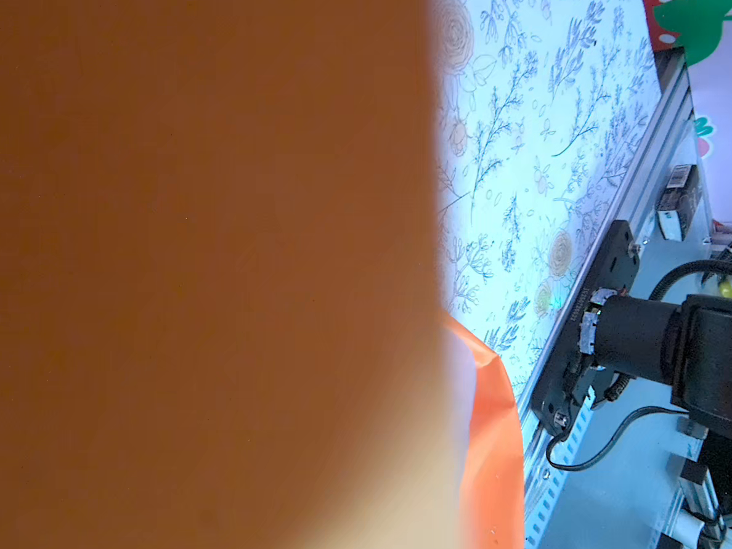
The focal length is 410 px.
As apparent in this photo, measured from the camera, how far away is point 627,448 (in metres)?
0.543

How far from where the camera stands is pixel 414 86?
23.8 cm

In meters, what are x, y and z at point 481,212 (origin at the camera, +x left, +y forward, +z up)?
(-0.077, 0.295, 0.040)

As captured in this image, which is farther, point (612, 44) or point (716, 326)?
point (612, 44)

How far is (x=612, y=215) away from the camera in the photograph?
1.424ft

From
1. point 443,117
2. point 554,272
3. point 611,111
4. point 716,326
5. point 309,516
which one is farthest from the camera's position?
point 611,111

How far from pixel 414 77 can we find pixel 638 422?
1.710 ft

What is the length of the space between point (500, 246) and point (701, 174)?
44.4 centimetres

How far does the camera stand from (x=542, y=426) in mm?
394

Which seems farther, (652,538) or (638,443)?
(652,538)

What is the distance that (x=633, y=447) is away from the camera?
1.820 feet

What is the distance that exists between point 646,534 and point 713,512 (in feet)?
0.700

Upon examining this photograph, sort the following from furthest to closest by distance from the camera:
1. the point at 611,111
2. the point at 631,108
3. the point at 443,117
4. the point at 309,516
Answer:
the point at 631,108, the point at 611,111, the point at 443,117, the point at 309,516

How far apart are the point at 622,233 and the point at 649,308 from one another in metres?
0.083

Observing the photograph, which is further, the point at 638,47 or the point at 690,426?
the point at 690,426

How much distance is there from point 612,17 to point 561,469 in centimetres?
38.3

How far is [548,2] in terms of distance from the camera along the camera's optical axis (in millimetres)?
315

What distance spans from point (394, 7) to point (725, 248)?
0.645 metres

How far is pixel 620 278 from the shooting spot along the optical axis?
0.430m

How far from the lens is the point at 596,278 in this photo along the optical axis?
0.403 m

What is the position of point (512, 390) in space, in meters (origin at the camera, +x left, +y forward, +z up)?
(-0.116, 0.354, -0.088)

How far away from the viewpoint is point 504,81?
0.960ft

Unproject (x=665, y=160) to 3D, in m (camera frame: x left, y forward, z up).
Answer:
(-0.322, 0.495, 0.117)
